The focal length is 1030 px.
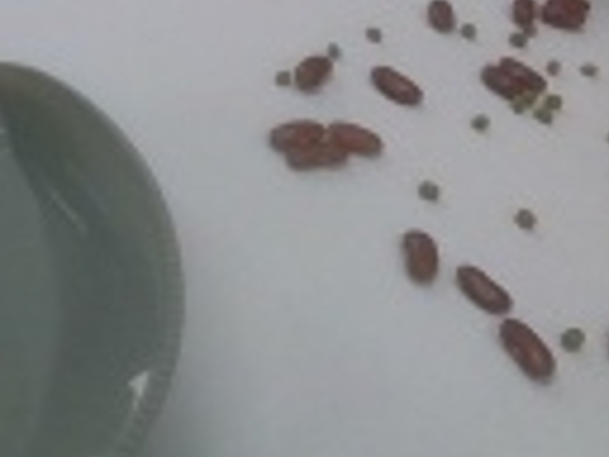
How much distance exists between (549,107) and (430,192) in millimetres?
67

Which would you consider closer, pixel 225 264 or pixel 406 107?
pixel 225 264

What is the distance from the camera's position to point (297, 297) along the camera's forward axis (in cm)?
23.7

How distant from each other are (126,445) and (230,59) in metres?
0.142

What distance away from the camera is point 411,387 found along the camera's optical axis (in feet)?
0.739

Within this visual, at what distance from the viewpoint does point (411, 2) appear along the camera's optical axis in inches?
13.79

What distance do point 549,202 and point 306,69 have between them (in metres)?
0.078

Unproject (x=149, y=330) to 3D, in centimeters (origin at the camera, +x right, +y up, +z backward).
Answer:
(-3.3, -2.1, -21.8)

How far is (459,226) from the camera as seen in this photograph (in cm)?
26.7

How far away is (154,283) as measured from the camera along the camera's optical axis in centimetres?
22.1

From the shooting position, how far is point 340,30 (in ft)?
1.072

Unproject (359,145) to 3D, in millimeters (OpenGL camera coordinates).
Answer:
(14, 23, -280)

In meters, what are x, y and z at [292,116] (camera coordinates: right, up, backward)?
(-0.004, 0.032, -0.287)

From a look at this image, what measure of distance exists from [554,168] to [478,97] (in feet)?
0.112

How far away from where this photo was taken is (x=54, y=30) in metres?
0.295

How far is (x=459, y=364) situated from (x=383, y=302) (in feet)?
0.072

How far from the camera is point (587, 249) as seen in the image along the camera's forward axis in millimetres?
271

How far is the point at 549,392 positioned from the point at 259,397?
0.212 feet

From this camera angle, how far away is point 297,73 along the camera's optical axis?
0.299 m
